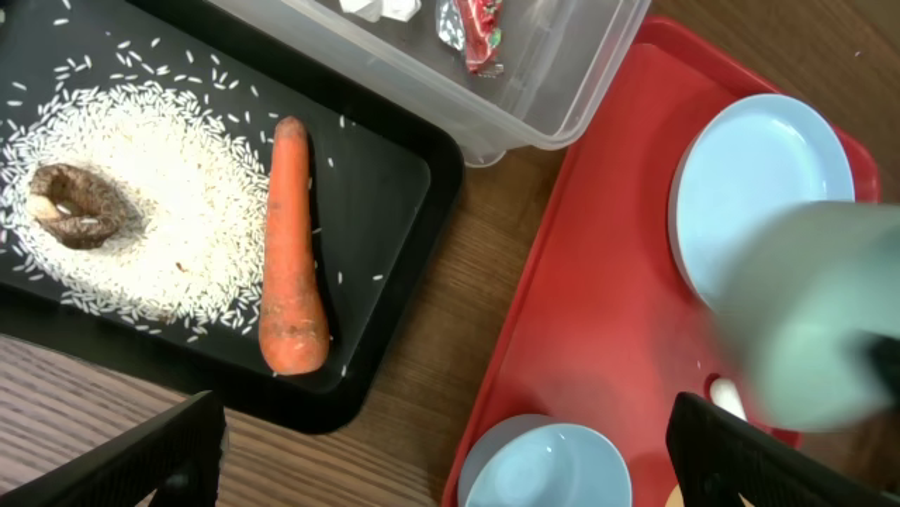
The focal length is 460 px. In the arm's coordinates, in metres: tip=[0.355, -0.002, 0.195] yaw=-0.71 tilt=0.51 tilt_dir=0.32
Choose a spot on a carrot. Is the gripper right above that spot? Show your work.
Carrot: pixel (291, 318)
Where the gripper would land: (361, 298)
Error right in the image ≈ -0.042 m
Error up in the image ≈ -0.005 m
Image right, in the arm's axes = (cos(yaw), sin(yaw)) = (cos(-0.71), sin(-0.71)) = (0.758, -0.652)
Image up, in the arm's axes = (-sin(yaw), cos(yaw)) = (0.652, 0.758)
Move = error right × image right + error up × image up = -0.042 × (0.758, -0.652) + (-0.005) × (0.652, 0.758) = (-0.035, 0.024) m
New position = tip + move = (0.355, -0.002) + (-0.035, 0.024) = (0.320, 0.022) m
Length of the move = √((-0.035)² + 0.024²) = 0.042 m
Lined up (within 0.02 m)? 0.042 ≥ 0.02, so no
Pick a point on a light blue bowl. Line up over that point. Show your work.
Light blue bowl: pixel (542, 462)
Where the gripper would land: (361, 298)
Error right in the image ≈ 0.128 m
Error up in the image ≈ -0.123 m
Image right, in the arm's axes = (cos(yaw), sin(yaw)) = (cos(-0.71), sin(-0.71)) = (0.758, -0.652)
Image up, in the arm's axes = (-sin(yaw), cos(yaw)) = (0.652, 0.758)
Move = error right × image right + error up × image up = 0.128 × (0.758, -0.652) + (-0.123) × (0.652, 0.758) = (0.017, -0.177) m
New position = tip + move = (0.355, -0.002) + (0.017, -0.177) = (0.372, -0.179) m
Length of the move = √(0.017² + (-0.177)²) = 0.178 m
Lined up before moving (within 0.02 m)? 0.178 ≥ 0.02, so no
